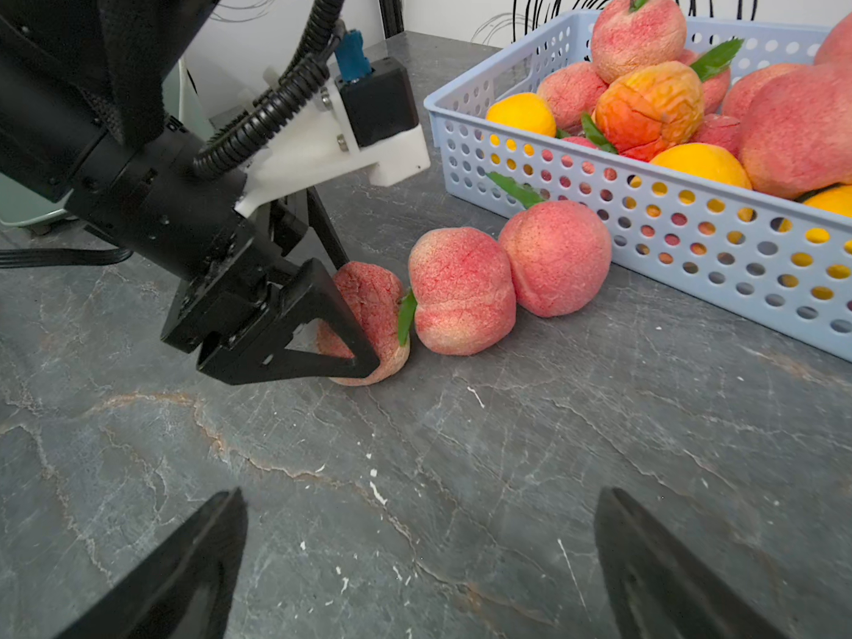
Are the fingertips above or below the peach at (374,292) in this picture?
Below.

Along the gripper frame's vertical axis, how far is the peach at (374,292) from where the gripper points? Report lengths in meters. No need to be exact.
0.03 meters down.

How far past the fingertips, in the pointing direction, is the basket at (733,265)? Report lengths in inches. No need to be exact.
6 inches.

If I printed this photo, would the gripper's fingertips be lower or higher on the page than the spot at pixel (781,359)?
Lower.

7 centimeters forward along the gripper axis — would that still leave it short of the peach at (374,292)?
Yes.

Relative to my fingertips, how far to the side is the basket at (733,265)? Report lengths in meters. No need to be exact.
0.18 meters to the right.

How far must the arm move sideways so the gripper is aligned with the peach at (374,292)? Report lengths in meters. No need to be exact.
0.03 meters to the left.

